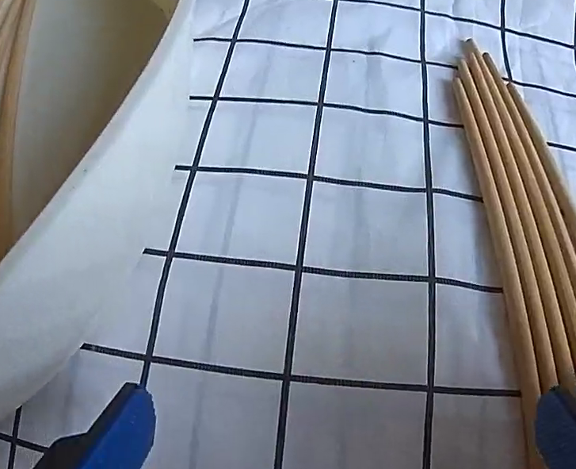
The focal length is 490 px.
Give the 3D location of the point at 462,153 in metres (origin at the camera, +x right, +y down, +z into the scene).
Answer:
(0.074, -0.035, 0.196)

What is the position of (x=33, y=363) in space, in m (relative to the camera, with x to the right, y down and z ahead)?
(-0.067, 0.032, 0.111)

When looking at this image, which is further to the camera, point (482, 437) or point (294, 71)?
point (294, 71)

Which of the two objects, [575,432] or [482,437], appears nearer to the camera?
[575,432]

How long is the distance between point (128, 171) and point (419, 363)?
10.9 centimetres

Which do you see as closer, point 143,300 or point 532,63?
point 143,300

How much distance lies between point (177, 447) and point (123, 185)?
0.084 meters

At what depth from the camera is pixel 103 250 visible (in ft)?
0.386

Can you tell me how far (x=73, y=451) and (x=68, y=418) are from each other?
0.075 m

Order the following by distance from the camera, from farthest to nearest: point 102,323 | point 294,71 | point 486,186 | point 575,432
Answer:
point 294,71 > point 486,186 > point 102,323 > point 575,432

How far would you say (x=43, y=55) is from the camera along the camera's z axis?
19.5 centimetres

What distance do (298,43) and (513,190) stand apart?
12.4 cm

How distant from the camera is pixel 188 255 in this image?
0.174 metres

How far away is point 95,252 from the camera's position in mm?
113

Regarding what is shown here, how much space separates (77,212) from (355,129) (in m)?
0.134

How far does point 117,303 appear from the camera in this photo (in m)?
0.165

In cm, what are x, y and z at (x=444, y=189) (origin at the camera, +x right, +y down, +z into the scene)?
(6.2, -1.8, 18.6)

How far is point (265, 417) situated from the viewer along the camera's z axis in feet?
0.481

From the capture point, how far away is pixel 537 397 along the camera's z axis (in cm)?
14.2

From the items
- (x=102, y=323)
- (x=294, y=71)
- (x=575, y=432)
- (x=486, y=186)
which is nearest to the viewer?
(x=575, y=432)

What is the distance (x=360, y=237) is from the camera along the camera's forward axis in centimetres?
17.7

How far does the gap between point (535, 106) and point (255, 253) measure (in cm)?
15.6

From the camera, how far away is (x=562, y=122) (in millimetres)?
209
